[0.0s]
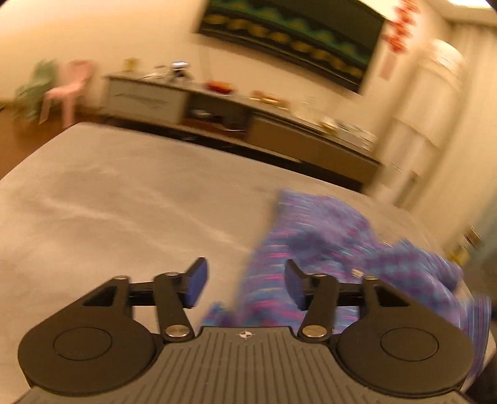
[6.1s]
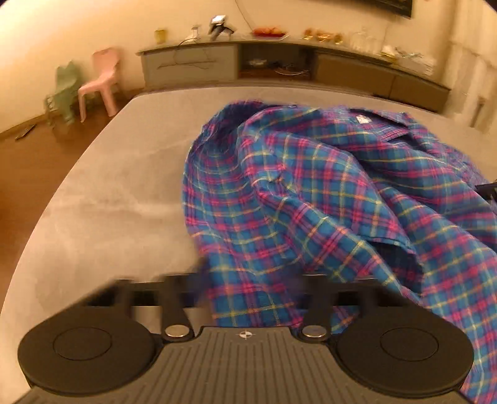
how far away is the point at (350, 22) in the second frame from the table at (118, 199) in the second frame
1.965 m
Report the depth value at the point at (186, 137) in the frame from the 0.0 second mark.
The point at (186, 137) in the frame from the 0.0 second mark sits about 1.598 m away.
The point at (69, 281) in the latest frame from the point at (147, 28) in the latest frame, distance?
Straight line: 1.991 m.
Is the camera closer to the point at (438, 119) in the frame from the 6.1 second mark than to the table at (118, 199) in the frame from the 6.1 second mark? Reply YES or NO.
NO
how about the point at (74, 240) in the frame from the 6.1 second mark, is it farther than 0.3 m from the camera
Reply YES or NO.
NO
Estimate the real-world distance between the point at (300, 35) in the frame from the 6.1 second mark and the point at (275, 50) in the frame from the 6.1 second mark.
Estimated: 0.282 m.
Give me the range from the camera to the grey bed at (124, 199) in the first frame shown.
I'd estimate 0.387 m.
